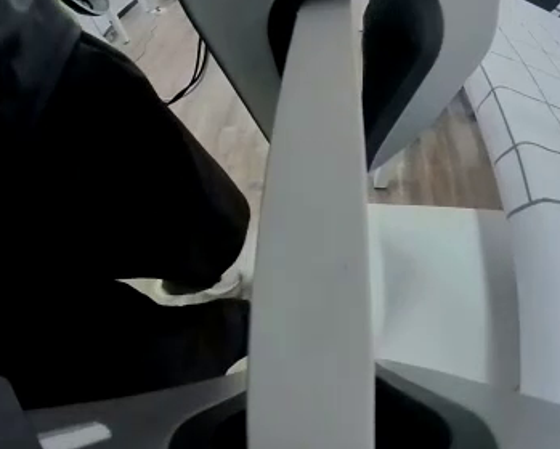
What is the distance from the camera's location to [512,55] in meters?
0.16

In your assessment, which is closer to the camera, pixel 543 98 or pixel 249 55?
pixel 249 55

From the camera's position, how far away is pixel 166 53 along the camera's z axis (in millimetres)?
1551

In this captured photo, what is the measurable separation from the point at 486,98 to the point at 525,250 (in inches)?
6.12

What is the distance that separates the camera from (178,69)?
1.44 m

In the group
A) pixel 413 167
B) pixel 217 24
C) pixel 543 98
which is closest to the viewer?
pixel 217 24

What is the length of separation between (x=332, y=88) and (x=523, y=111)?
0.22 m

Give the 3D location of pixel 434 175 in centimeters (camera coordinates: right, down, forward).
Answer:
(63.5, -21.6, 87.3)

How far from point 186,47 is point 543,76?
2.01 m

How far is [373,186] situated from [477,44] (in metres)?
0.91

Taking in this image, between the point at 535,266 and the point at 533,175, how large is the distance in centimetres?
6.9

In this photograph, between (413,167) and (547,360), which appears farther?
(413,167)

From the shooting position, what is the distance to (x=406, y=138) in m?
0.09

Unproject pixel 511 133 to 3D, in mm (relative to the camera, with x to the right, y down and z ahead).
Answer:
(182, -79, 135)

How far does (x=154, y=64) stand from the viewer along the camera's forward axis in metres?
1.52

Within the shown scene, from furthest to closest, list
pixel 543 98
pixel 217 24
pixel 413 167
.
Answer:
pixel 413 167 → pixel 543 98 → pixel 217 24

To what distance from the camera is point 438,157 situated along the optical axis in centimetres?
89.5

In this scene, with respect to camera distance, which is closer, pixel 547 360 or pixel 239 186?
pixel 547 360

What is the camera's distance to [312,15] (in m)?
0.08

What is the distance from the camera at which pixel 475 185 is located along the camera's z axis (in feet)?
2.70

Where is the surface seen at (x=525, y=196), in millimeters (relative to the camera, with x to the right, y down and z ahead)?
(171, -23, 117)

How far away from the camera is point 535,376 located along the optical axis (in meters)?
0.09

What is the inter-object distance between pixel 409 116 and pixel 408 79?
1.7 cm
